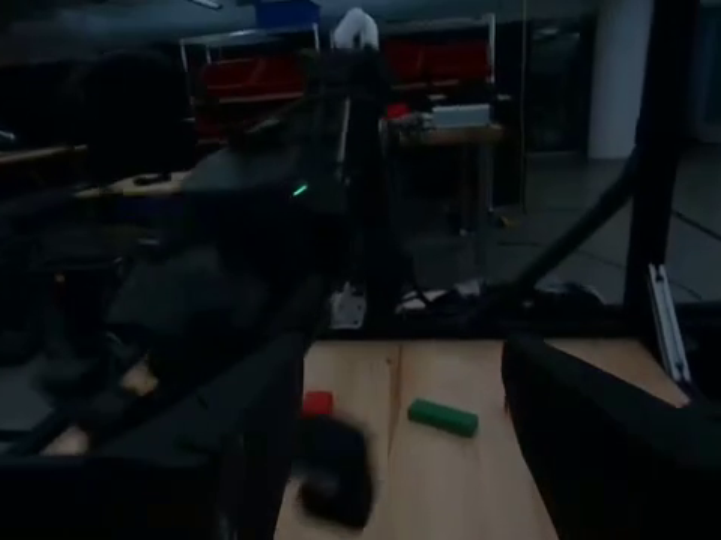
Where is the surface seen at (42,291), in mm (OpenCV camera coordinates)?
(-1602, 110, 2451)

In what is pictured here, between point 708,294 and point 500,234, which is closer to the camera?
point 708,294

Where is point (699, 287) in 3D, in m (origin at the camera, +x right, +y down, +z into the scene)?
(1.925, 0.098, 2.713)

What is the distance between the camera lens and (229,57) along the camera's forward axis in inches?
141.46

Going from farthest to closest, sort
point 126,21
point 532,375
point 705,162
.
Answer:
point 705,162
point 126,21
point 532,375

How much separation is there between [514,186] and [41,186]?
3598 millimetres

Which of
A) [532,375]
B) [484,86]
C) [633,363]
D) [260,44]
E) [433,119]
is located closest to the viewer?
[532,375]

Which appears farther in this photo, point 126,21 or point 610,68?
point 610,68

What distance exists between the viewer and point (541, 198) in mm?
4655

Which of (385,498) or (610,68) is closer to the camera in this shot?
(385,498)

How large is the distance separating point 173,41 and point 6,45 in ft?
4.818

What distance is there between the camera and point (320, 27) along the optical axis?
3.541 meters

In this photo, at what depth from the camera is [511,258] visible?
3.332m

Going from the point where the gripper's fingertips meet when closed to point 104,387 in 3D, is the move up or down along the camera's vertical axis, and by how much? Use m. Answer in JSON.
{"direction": "down", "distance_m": 0.043}

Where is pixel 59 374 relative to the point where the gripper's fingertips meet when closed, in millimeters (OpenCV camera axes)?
(-173, 36, 152)

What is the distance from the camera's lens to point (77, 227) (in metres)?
3.410

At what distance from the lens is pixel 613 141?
16.555 feet

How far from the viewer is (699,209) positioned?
411.1cm

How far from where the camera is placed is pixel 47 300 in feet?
8.021

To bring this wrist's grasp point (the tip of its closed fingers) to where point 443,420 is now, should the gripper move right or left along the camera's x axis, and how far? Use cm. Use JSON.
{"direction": "right", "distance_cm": 7.9}

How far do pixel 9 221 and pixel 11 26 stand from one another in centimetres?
204.6

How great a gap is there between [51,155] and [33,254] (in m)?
1.069

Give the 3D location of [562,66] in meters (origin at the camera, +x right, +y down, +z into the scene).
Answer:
(2.004, -2.019, 4.784)

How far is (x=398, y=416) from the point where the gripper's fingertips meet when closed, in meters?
0.472

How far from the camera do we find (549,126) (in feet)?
16.291

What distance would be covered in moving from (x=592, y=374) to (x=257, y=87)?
148.29 inches

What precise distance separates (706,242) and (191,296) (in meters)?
4.060
